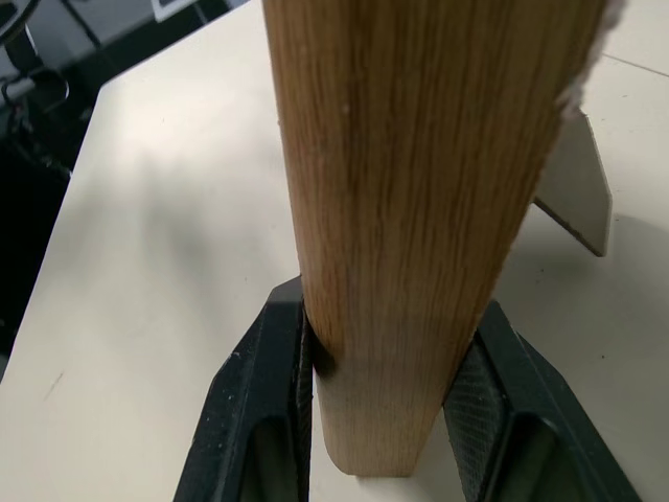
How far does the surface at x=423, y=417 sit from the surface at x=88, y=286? Straight line: 23.8 centimetres.
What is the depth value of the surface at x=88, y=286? Its depth is about 25.2 centimetres.
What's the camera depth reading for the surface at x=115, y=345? Roughly 20.9 centimetres.
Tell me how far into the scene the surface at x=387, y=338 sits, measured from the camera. The camera is 6.4 centimetres from the surface at x=387, y=338.
